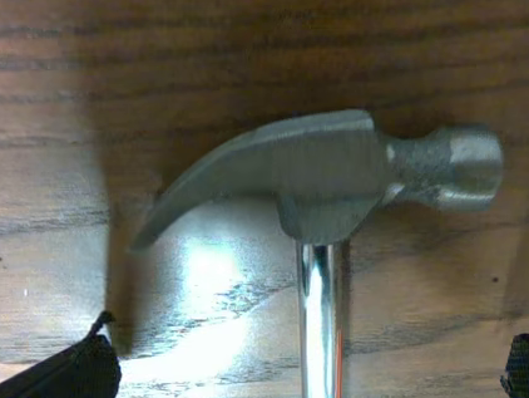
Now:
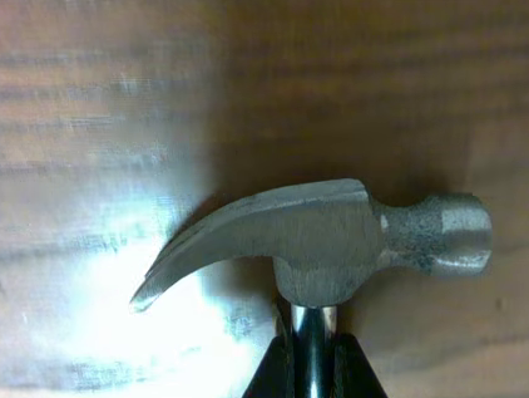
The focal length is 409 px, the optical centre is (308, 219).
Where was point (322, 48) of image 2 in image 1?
[323, 20]
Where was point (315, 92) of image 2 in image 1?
[315, 65]
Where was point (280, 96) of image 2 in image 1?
[280, 69]
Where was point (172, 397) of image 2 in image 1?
[173, 372]
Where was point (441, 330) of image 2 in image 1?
[440, 306]
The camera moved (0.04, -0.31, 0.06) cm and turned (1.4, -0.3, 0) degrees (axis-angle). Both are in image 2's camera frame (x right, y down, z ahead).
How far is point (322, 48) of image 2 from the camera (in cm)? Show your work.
Same point in image 1: (323, 20)
Lens distortion: small
Corrected for the turn = (323, 20) rotated by (-1.4, 0.3, 0) degrees = (325, 32)
Parallax in y = 32 - 48 = -16 px
Pixels from centre = 32 - 219 = -187 px
Depth = (focal length × move down - pixels from centre × move ahead) / parallax = (409 × (-0.31) - (-187) × 0.06) / (-16) = (-126.79 - (-11.22)) / (-16) = -115.57 / (-16) = 7.2 cm
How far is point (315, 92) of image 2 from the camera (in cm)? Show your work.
Same point in image 1: (315, 65)
Lens distortion: small
Corrected for the turn = (315, 65) rotated by (-1.4, 0.3, 0) degrees = (317, 76)
Parallax in y = 76 - 92 = -16 px
Pixels from centre = 76 - 219 = -143 px
Depth = (focal length × move down - pixels from centre × move ahead) / parallax = (409 × (-0.31) - (-143) × 0.06) / (-16) = (-126.79 - (-8.58)) / (-16) = -118.21 / (-16) = 7.4 cm
